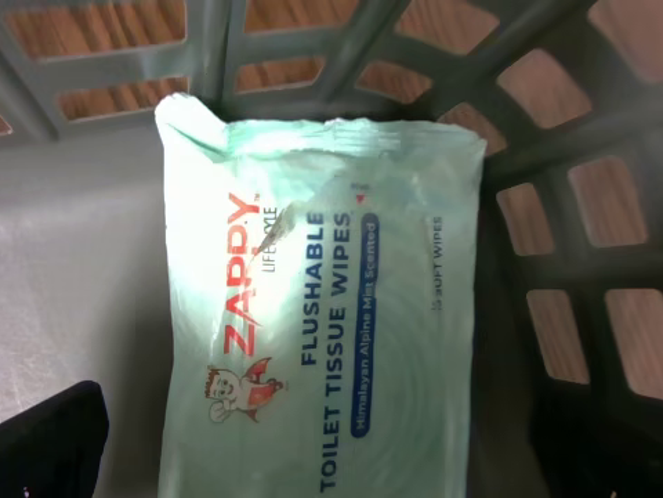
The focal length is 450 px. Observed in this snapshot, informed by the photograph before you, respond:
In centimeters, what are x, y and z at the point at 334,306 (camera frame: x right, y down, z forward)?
(0.1, 1.3, 10.0)

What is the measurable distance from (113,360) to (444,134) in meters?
0.099

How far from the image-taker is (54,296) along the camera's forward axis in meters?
0.105

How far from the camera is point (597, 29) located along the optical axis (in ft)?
0.279

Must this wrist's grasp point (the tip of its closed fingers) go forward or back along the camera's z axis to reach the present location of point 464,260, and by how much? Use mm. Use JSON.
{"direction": "forward", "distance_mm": 19}

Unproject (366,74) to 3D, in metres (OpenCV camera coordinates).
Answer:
(0.009, -0.043, 0.111)

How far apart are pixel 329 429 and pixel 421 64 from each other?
8.6cm

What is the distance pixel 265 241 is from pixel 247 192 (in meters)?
0.011

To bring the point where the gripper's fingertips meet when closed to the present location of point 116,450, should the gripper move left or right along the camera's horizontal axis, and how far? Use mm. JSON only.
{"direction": "left", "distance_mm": 48}

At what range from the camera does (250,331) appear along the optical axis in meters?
0.096

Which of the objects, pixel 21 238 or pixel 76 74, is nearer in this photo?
pixel 76 74

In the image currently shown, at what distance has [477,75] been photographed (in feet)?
0.340

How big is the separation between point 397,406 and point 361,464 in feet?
0.050

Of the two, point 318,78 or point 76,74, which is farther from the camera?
point 318,78

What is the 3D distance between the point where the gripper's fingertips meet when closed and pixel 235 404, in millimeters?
16

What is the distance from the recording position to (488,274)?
0.436ft

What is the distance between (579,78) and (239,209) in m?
0.075

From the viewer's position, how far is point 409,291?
10.7cm

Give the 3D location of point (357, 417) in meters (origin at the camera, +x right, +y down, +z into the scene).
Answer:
(0.006, 0.038, 0.102)

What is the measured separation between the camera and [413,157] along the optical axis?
110 mm

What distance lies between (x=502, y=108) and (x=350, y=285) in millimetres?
56

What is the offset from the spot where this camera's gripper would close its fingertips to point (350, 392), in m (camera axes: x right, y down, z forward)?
(0.008, -0.002, 0.006)

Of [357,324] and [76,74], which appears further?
[357,324]

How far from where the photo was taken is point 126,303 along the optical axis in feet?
0.360

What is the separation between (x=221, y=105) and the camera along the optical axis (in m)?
0.105
